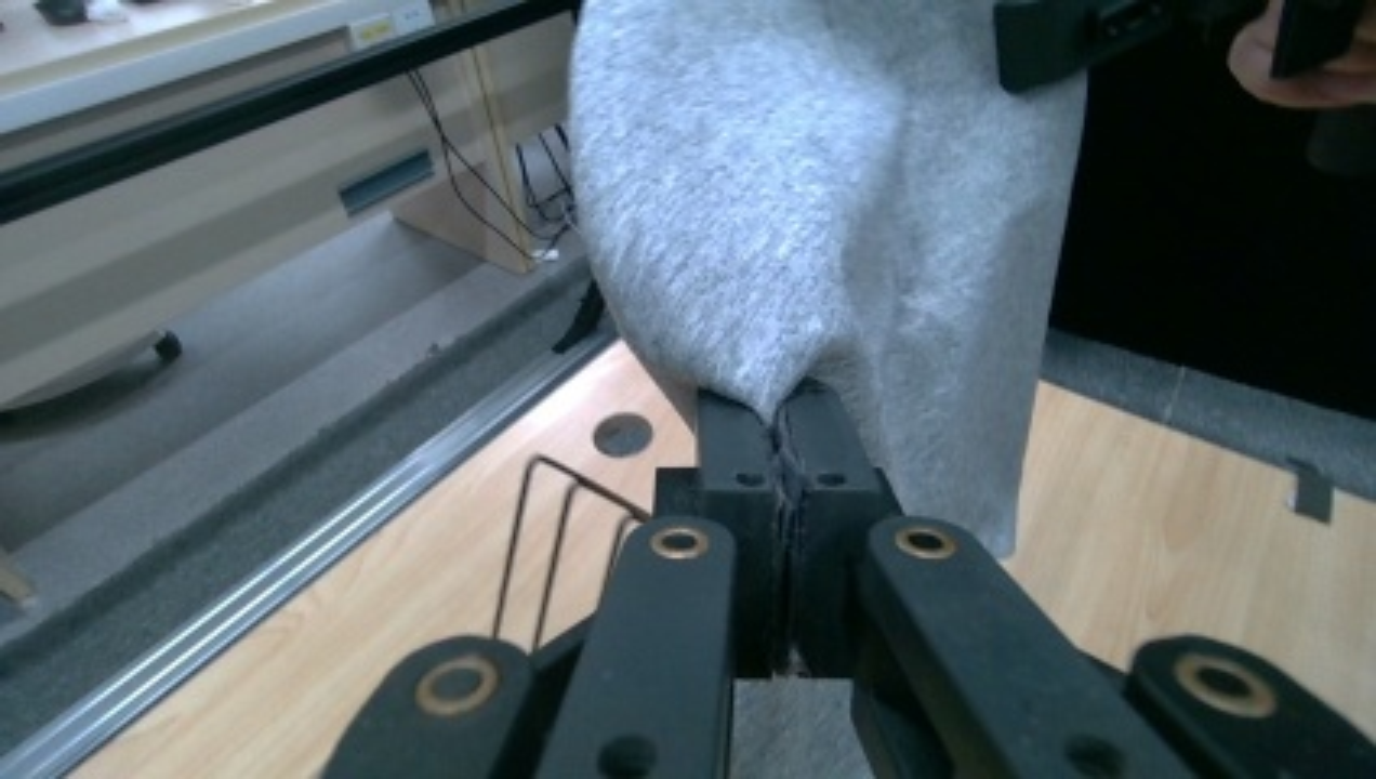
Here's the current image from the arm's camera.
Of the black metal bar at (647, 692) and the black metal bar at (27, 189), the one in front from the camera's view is the black metal bar at (647, 692).
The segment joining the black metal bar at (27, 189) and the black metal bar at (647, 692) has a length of ninety-nine centimetres.
